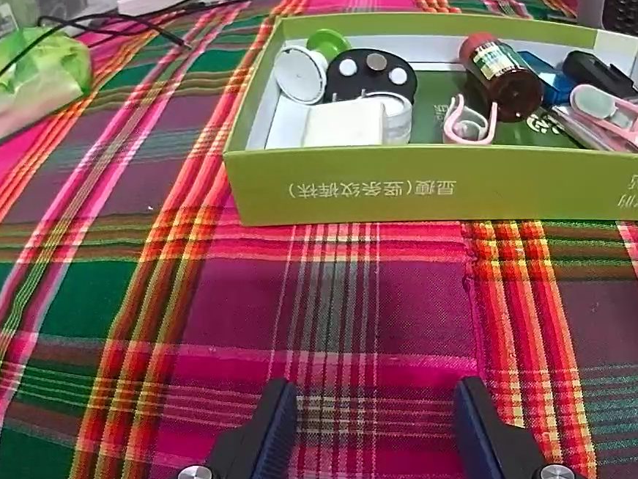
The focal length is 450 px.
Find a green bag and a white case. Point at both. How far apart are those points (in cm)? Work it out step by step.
Green bag: pixel (34, 81), depth ≈ 22.4 cm
White case: pixel (346, 125), depth ≈ 16.3 cm
Difference in the image plane ≈ 23.5 cm
Depth difference = 22.4 − 16.3 = 6.1 cm
Total distance = √(difference in the image plane² + depth difference²) = √(23.5² + 6.1²) = 24.3 cm
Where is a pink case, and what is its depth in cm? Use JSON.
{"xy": [617, 117], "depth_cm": 18.9}
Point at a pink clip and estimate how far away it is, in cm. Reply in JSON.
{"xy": [474, 126], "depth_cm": 18.7}
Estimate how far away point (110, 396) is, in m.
0.125
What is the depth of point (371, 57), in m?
0.205
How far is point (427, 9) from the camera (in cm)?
33.4
